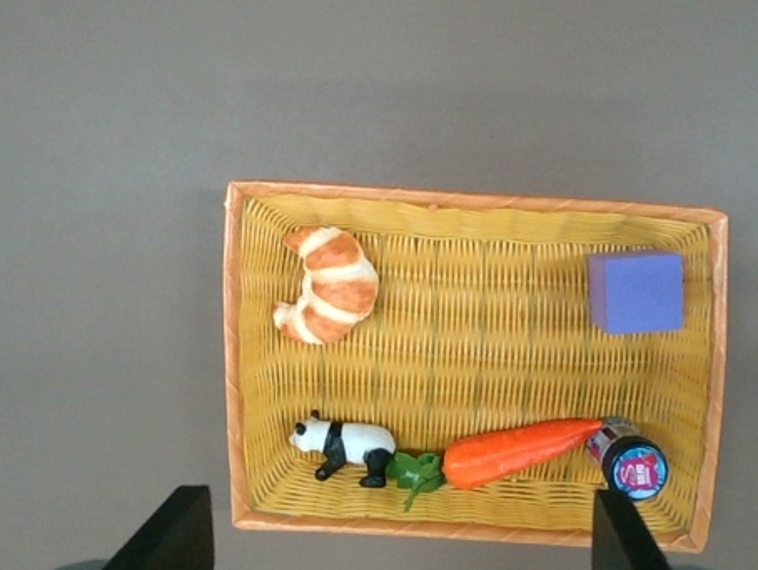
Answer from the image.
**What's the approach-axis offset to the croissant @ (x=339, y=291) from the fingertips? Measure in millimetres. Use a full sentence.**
Looking down the gripper's axis, the fingertips are behind the croissant @ (x=339, y=291) by 357 millimetres.

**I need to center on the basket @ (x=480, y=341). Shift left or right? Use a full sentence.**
Horizontally, the basket @ (x=480, y=341) is offset from the gripper to the right.

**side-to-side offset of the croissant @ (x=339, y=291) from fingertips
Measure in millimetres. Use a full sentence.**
To be in line with the croissant @ (x=339, y=291), the fingertips should slide 73 millimetres to the left.

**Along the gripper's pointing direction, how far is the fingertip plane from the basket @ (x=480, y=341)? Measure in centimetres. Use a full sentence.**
Along the tool axis, the basket @ (x=480, y=341) sits beyond the tool tip by 41.0 centimetres.

